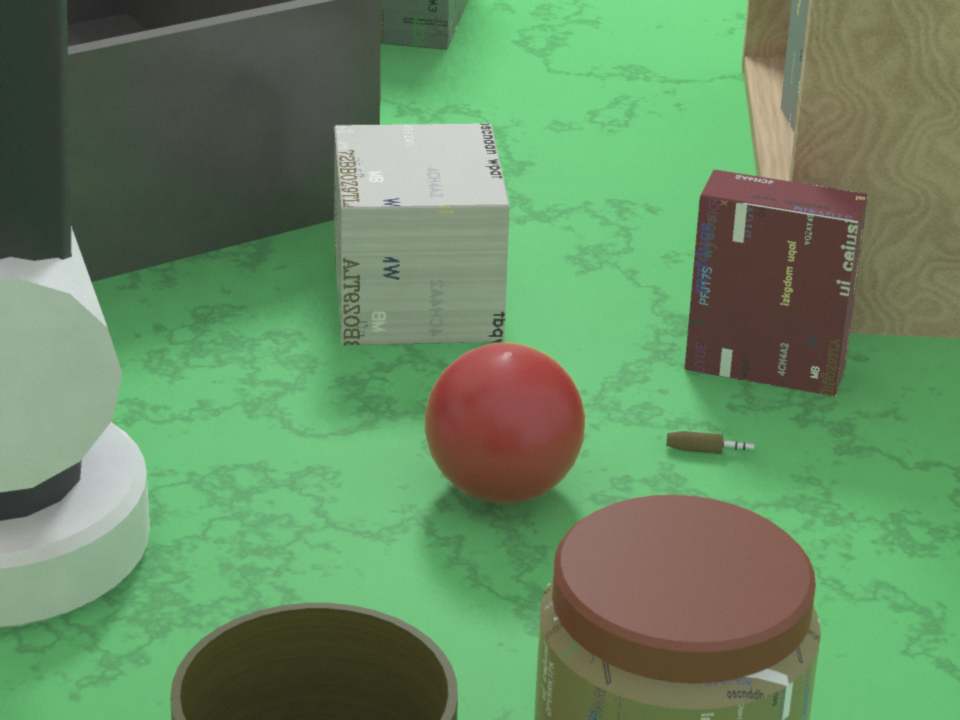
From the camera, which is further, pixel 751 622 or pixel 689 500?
pixel 689 500

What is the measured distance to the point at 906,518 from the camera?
958mm

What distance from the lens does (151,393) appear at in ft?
3.36

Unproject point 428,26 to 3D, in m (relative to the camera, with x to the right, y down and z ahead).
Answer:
(-0.031, -0.197, 1.357)

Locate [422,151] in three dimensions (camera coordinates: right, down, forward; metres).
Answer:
(-0.027, -0.098, 1.079)

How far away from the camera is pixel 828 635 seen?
2.915 feet

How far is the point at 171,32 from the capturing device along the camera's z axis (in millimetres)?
1071

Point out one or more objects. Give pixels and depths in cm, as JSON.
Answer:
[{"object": "box", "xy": [420, 234], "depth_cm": 103.8}]

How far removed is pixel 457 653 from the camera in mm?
872

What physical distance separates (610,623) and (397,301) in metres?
0.42

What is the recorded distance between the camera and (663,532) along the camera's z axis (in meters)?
0.69

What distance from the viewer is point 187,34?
3.528 feet

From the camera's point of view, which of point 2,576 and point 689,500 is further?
point 2,576

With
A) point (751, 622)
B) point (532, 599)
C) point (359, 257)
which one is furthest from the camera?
point (359, 257)

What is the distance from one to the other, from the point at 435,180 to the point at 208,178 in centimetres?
13.0

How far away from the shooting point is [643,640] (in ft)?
2.14

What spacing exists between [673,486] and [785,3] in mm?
445

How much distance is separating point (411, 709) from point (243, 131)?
0.44 meters
